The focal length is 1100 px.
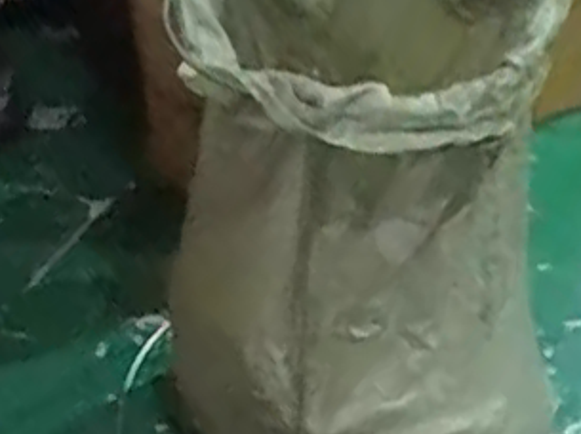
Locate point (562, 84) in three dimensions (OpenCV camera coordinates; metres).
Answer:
(0.641, -0.311, 2.670)

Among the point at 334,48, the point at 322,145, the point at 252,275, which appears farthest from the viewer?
the point at 334,48

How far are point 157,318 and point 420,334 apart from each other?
2.037ft

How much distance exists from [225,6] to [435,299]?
0.52 m

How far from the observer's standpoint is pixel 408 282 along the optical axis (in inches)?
59.99

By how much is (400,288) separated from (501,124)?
0.29 m

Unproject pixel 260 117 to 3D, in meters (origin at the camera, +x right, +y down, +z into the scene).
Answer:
(-0.038, -0.124, 1.377)

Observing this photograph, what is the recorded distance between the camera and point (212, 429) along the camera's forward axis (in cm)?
170.9

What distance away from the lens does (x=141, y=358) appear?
78.86 inches

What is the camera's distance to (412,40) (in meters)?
1.69

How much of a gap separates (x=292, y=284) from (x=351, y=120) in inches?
10.40

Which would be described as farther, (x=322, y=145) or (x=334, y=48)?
(x=334, y=48)

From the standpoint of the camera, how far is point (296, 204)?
1.41m

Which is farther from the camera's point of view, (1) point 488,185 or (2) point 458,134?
(1) point 488,185

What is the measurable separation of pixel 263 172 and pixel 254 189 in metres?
0.04

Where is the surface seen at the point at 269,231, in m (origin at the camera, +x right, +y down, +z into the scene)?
(-0.027, 0.019, 1.436)

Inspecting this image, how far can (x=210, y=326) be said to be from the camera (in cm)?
160.8

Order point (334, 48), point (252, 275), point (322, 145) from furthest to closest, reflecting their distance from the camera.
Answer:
1. point (334, 48)
2. point (252, 275)
3. point (322, 145)

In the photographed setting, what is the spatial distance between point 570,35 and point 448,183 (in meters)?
1.26

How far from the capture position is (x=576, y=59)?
263.6cm

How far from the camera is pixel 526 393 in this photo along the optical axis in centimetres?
162.1

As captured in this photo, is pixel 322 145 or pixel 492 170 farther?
pixel 492 170

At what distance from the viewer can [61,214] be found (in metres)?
2.30
